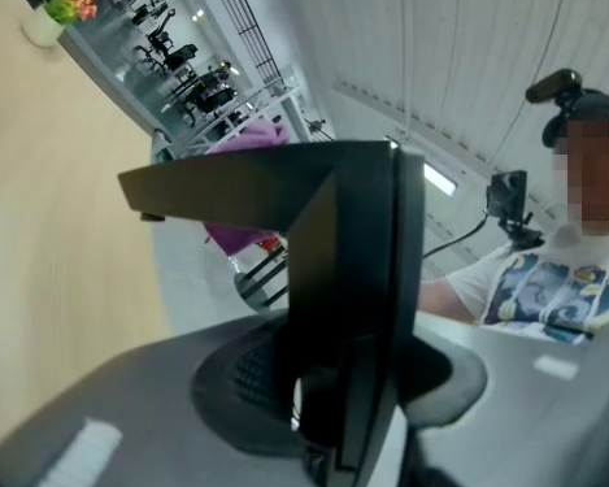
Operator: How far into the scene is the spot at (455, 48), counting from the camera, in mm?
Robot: 819 mm.
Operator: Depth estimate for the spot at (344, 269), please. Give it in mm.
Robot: I'd say 63 mm.
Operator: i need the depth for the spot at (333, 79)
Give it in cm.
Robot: Maybe 242.9 cm.
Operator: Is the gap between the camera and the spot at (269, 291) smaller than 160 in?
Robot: yep
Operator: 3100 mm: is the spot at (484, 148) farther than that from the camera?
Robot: nope
